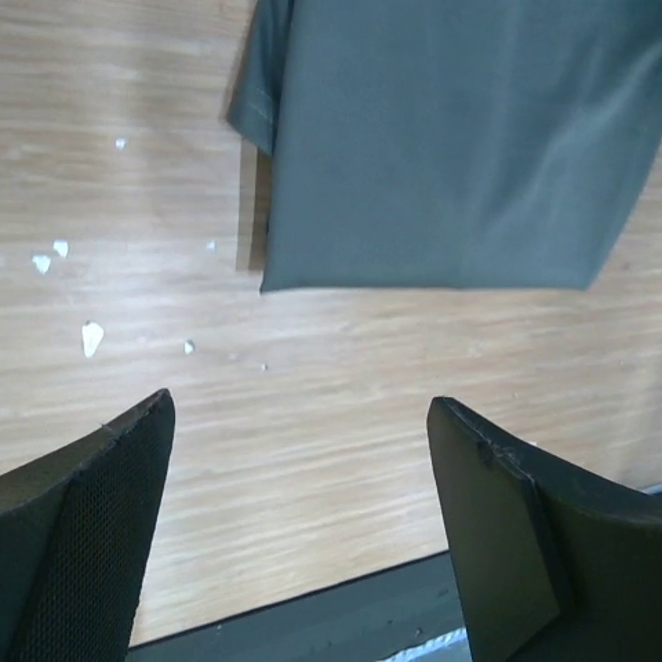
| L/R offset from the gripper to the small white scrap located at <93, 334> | Left by 101 mm |
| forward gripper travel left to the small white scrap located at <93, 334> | 81 mm |
